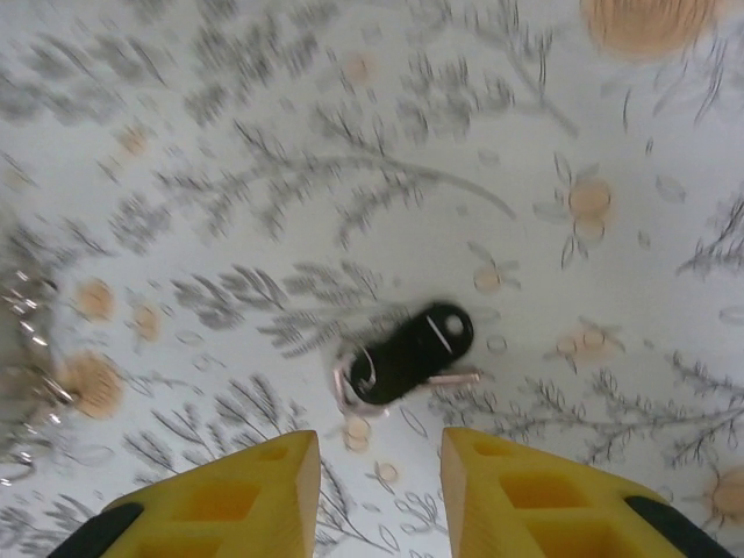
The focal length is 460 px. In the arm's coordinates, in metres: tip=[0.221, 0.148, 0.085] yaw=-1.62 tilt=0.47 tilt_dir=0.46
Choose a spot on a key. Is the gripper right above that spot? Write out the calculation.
Key: pixel (403, 347)
Going straight down, the gripper lands at: (425, 374)
Gap right in the picture ~ -0.007 m
Gap up in the picture ~ 0.010 m
Picture right, in the arm's axes = (cos(yaw), sin(yaw)) = (cos(-1.62), sin(-1.62)) = (-0.049, -0.999)
Picture up, in the arm's axes = (-sin(yaw), cos(yaw)) = (0.999, -0.049)
Move = gap right * picture right + gap up * picture up = -0.007 * (-0.049, -0.999) + 0.010 * (0.999, -0.049) = (0.010, 0.007) m
Target = tip + move = (0.221, 0.148) + (0.010, 0.007) = (0.231, 0.155) m
Length of the move = sqrt(0.010**2 + 0.007**2) = 0.012 m
Lined up (within 0.02 m)? 0.012 < 0.02, so yes
